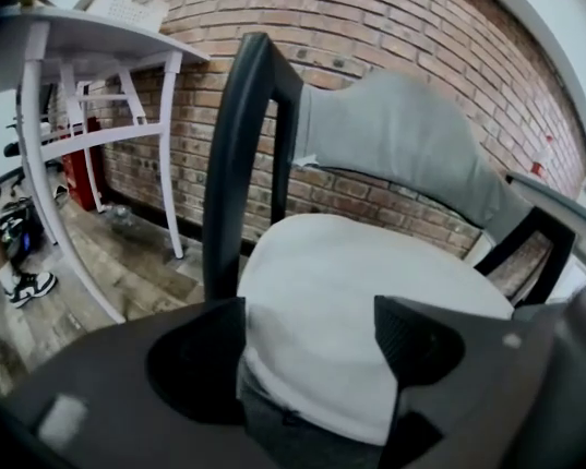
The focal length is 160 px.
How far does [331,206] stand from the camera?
0.560 m

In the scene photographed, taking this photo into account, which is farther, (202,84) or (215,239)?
(202,84)

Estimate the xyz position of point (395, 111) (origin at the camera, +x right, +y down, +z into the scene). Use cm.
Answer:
(20.7, -25.2, 24.5)

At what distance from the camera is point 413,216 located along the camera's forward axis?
1.678ft

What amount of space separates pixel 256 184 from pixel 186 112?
389mm

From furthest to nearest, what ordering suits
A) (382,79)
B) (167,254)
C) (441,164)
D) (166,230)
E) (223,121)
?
(166,230) > (167,254) > (441,164) > (382,79) > (223,121)

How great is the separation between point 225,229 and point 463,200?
0.456 meters

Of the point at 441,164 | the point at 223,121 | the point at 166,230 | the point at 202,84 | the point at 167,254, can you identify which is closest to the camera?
the point at 223,121

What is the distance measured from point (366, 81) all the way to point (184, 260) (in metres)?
0.903

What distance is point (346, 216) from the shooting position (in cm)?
56.8

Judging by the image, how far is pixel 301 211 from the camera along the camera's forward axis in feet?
1.948

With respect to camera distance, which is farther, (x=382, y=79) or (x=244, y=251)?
(x=244, y=251)

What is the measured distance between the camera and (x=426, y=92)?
21.6 centimetres

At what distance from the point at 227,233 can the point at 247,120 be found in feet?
0.233

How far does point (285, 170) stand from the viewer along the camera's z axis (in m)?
0.203

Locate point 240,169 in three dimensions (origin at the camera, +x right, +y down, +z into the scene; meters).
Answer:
(-0.033, -0.039, 0.095)

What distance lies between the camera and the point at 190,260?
0.710 metres

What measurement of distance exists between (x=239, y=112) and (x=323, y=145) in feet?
0.644

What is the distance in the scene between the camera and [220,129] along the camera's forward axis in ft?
0.259

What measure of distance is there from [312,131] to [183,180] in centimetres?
65.8

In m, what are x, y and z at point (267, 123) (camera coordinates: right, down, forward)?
(-0.085, -0.340, 0.445)

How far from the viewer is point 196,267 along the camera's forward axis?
27.22 inches

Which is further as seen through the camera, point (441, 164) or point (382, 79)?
point (441, 164)
